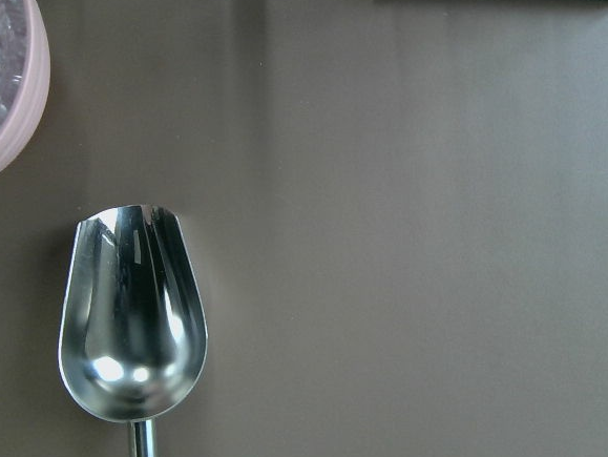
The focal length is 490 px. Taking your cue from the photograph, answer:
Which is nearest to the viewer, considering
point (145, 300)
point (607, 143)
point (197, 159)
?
point (145, 300)

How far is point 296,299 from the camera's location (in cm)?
36.5

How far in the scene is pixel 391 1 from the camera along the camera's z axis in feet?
1.23

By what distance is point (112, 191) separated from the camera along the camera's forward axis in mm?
355

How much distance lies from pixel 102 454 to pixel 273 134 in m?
0.27

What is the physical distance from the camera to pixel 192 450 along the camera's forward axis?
356mm

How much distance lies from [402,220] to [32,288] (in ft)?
0.92

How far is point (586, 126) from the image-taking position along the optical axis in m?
0.39

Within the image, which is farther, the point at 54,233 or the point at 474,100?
the point at 474,100

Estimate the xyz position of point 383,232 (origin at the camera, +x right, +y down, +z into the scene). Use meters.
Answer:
(0.061, 0.003, 0.372)

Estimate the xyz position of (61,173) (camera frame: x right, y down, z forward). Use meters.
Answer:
(-0.178, -0.040, 0.352)

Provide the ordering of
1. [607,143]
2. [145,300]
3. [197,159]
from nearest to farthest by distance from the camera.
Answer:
[145,300], [197,159], [607,143]

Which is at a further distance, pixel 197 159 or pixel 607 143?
pixel 607 143

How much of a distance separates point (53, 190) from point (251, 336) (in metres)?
0.18

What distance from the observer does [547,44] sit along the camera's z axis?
1.266 feet

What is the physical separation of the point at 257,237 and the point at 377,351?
0.12 meters

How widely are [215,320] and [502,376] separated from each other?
22.4cm

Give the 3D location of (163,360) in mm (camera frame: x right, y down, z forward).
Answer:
(-96, 91, 330)

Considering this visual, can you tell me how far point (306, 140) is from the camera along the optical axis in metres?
0.37

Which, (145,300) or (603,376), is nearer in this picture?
(145,300)

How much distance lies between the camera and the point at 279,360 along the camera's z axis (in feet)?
1.19

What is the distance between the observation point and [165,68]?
36.0cm

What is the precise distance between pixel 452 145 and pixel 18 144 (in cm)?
29.9
